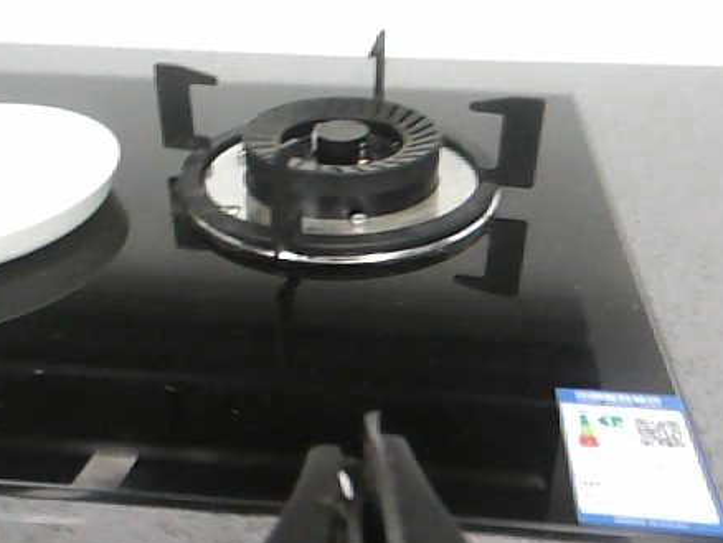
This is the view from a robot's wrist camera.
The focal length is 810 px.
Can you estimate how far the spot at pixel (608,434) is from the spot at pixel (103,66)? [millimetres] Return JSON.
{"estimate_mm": 526}
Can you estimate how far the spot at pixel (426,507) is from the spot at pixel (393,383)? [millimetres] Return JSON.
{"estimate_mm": 226}
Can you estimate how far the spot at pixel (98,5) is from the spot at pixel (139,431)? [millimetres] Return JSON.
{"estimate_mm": 522}
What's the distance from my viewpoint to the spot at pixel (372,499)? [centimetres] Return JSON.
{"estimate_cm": 9.4}
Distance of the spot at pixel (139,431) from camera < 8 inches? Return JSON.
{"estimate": false}
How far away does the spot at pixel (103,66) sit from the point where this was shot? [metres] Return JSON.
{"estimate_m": 0.663}
